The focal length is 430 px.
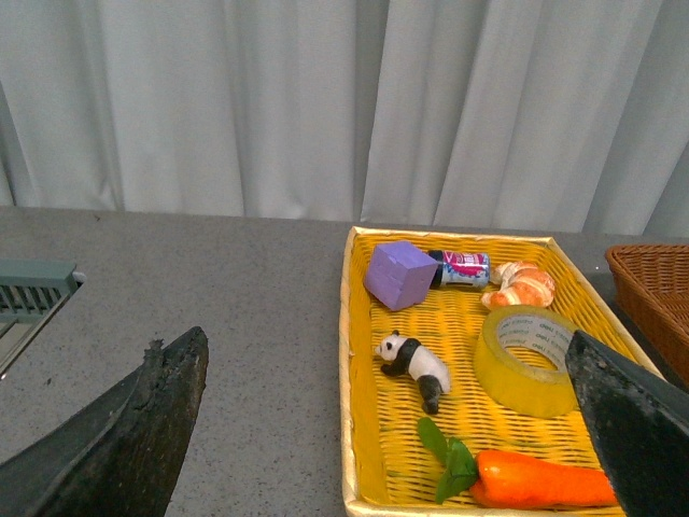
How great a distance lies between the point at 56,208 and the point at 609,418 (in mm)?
845

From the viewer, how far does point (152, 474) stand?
76mm

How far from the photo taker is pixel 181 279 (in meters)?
0.578

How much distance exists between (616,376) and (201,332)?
0.087 metres

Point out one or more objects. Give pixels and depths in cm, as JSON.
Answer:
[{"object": "grey grate", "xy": [33, 296], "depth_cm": 58.0}]

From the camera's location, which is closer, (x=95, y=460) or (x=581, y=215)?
(x=95, y=460)

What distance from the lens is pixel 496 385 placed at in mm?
419

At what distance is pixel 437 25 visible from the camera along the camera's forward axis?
57.8 centimetres

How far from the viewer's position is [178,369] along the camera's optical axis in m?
0.082

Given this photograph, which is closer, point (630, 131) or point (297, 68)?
point (297, 68)

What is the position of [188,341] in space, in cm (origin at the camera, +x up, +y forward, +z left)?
(-1.6, 8.9, 3.2)

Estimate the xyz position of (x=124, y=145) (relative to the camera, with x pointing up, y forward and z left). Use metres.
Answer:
(0.186, 0.668, 0.344)

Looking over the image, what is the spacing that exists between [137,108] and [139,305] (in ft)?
1.004

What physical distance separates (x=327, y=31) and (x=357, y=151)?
17.8 centimetres

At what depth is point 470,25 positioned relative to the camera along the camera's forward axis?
58.2cm

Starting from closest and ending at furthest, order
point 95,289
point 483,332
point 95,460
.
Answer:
point 95,460, point 483,332, point 95,289

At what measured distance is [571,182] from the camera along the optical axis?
70.8 centimetres

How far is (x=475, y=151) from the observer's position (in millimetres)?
659
